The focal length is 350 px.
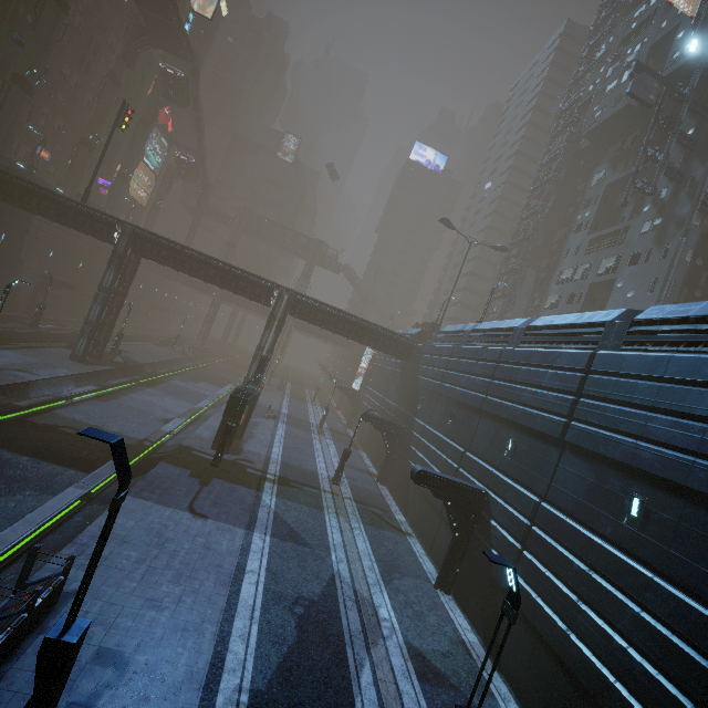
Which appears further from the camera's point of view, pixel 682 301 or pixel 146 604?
pixel 682 301

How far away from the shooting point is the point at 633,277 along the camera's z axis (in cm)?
3062

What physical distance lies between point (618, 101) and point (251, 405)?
156 ft

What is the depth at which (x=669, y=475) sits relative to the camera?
31.1 feet

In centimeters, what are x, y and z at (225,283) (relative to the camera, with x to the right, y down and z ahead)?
(-1117, -609, 3069)

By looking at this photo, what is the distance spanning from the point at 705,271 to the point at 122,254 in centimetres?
4916

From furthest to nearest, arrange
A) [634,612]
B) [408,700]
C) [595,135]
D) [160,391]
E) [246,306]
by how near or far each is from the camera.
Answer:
[246,306], [595,135], [160,391], [408,700], [634,612]

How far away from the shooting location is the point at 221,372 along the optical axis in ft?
189

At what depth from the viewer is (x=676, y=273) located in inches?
1102

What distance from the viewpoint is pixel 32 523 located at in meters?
11.4

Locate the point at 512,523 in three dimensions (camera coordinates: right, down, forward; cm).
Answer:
(629, 673, 1403)

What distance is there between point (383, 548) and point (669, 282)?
29.3m

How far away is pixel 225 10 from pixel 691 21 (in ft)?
271

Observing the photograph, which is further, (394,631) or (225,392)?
(225,392)

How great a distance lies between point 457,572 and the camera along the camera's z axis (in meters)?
15.9

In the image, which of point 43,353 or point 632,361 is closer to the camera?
point 632,361

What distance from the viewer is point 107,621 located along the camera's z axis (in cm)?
882

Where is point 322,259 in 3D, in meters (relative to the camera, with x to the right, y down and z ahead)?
(-7.00, -21.01, 78.62)

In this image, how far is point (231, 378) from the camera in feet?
181

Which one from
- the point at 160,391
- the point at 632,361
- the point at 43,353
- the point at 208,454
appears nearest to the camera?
the point at 632,361

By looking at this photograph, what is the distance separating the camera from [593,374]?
43.6 ft

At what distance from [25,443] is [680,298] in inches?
1743

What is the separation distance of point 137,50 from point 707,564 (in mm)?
68709
